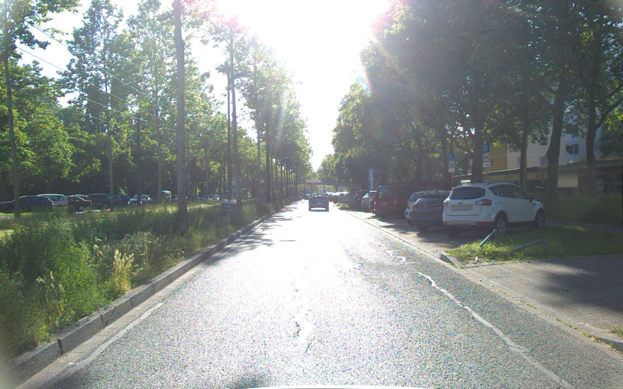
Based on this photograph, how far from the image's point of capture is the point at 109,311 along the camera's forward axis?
625 centimetres

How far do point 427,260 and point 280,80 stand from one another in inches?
1114

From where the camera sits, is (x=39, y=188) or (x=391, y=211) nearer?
(x=391, y=211)

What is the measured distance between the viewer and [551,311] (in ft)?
22.9

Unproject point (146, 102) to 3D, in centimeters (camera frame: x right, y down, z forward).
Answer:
(-1621, -809, 4989)

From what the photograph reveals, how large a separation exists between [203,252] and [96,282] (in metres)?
5.43

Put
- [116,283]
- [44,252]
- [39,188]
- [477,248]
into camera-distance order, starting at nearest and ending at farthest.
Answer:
[44,252] → [116,283] → [477,248] → [39,188]

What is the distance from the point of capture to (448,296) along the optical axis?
7867 millimetres

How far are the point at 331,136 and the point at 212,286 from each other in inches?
2301

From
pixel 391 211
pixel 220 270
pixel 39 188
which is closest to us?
pixel 220 270

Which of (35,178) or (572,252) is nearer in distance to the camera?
(572,252)

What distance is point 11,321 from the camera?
4776mm

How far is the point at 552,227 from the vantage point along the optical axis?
17.0 metres

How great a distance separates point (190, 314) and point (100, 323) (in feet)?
3.71

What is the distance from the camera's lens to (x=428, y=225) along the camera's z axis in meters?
20.2

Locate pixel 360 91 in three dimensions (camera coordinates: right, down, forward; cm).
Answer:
(351, -750, 4148)

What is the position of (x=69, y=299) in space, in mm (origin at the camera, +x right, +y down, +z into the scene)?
(-2787, 1165, 5905)

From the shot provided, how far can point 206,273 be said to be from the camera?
9886 millimetres

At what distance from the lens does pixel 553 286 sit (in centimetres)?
851

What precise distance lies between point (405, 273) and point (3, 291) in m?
6.94

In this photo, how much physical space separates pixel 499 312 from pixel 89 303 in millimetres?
5200

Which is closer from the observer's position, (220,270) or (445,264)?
(220,270)

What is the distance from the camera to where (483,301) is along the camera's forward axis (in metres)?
7.53
